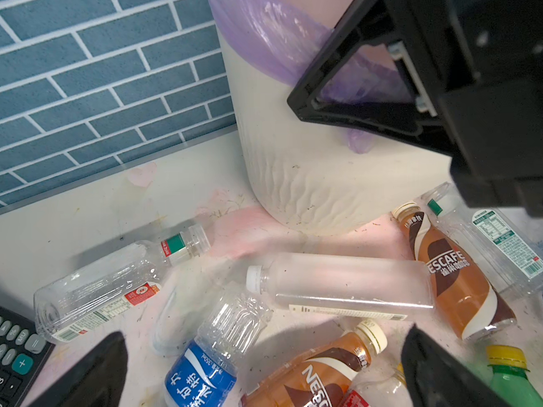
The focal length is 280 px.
**If a wiper moved leftward across the whole photo, which would it pass later, the blue-capped bottle seen at 202,376 or the brown Nescafe bottle seen at 475,310?**
The blue-capped bottle.

**If paper is unrolled rightward across the image from beyond both, which of the brown Nescafe bottle seen at 475,310 or the blue-capped bottle seen at 202,376 vanishes under it first?**
The blue-capped bottle.

**Would turning the camera left reduce the error in centring the green bottle seen at 511,385?**
No.

**Was the camera aimed too far right to have the green bottle seen at 511,385 centred?**
No.

